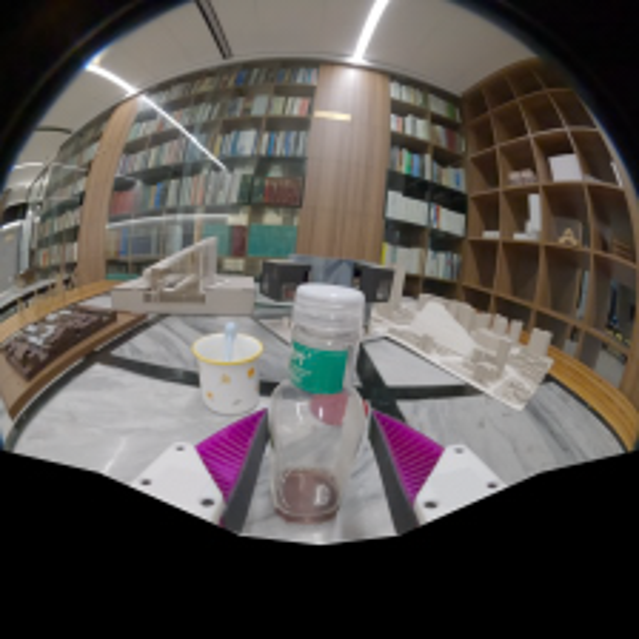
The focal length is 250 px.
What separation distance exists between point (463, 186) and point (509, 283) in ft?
3.76

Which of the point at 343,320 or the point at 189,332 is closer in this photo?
the point at 343,320

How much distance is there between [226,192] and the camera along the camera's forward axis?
195.4 cm

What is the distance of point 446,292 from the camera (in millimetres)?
2587

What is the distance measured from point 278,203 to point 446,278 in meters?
1.81

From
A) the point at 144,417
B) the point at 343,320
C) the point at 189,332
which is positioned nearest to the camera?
the point at 343,320

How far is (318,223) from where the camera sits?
2072 mm

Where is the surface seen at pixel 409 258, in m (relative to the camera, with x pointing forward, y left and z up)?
(2.241, -0.857, 0.581)

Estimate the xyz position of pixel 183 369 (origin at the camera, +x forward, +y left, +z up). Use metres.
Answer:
(0.410, 0.254, -0.095)

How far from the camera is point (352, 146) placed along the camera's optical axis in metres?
1.90

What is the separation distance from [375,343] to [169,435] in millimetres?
545

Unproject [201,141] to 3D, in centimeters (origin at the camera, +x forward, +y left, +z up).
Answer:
(177.1, 117.9, 176.0)

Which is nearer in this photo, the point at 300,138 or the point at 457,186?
the point at 300,138

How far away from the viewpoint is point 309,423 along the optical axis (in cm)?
13.4

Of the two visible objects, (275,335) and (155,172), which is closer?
(275,335)

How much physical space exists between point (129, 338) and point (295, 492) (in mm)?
581

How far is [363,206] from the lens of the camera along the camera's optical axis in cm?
205.7

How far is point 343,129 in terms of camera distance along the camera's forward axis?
6.048 ft

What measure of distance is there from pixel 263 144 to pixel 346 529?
2.54 m

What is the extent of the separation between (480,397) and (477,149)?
2932 mm

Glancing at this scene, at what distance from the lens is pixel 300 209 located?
2.05 m

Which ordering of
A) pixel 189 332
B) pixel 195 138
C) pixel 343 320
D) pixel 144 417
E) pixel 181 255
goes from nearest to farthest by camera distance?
pixel 343 320, pixel 144 417, pixel 189 332, pixel 181 255, pixel 195 138

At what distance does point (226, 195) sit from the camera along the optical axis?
1961mm
